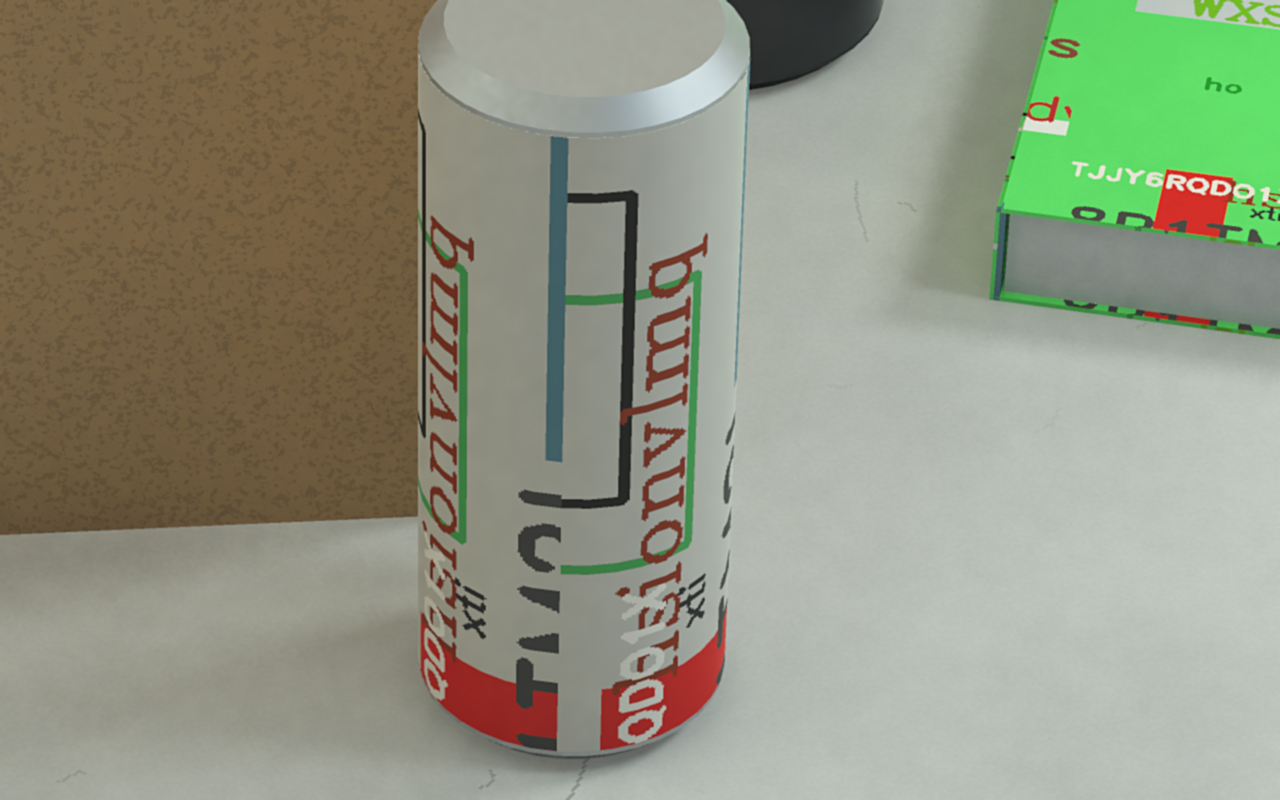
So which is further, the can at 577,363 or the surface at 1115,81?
the surface at 1115,81
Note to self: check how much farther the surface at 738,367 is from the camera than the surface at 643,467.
approx. 13.3 cm
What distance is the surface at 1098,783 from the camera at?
approx. 91.5 cm
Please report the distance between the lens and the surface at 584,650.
approx. 89.7 cm
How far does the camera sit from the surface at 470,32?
approx. 85.2 cm
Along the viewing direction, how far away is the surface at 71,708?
approx. 92.4 cm
